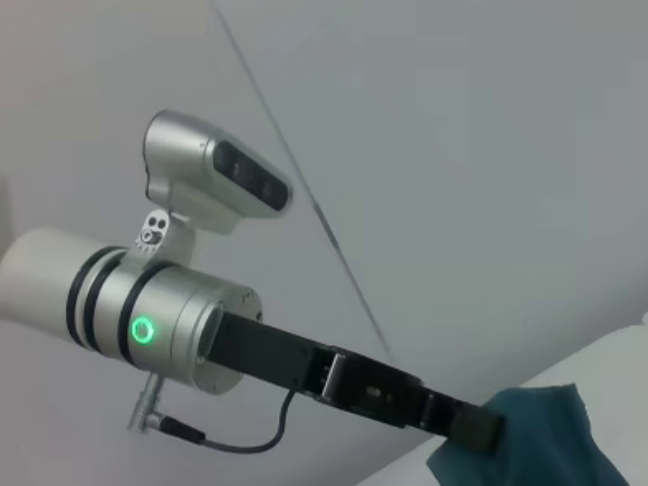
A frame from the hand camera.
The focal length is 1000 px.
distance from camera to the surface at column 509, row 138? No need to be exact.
95 cm

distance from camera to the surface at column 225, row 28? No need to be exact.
89 cm

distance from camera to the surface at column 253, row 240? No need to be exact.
91 cm

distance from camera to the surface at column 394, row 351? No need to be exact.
94 cm

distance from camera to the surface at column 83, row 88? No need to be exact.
87 cm

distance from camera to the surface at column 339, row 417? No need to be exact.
93 cm

